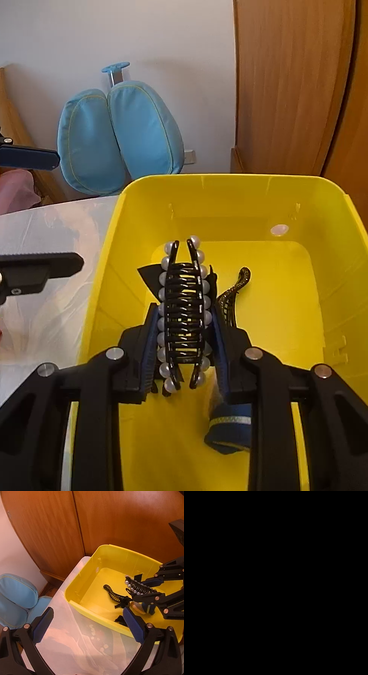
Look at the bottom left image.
pixel [16, 610] depth (from camera) (meters): 0.448
foreground pick, the translucent lidded box seen at [83, 641] vs the yellow bin seen at [117, 556]: translucent lidded box
closest between pixel [119, 571] and the dark patterned clip seen at [111, 593]: dark patterned clip seen at [111, 593]
pixel [119, 606] depth from viewpoint (meters): 0.265
pixel [92, 572] depth from viewpoint (meters): 0.301
